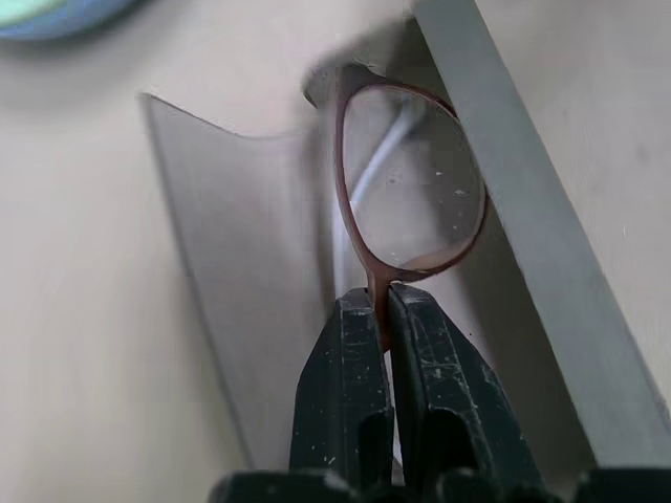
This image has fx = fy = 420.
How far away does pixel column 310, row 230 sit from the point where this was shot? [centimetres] about 14.9 centimetres
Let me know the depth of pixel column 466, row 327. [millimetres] about 127 millimetres
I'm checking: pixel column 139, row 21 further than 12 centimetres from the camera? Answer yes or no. yes
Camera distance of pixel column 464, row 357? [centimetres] about 7.1 centimetres
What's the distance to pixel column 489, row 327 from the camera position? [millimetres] about 126 millimetres
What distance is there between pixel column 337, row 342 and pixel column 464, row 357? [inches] about 0.9 inches
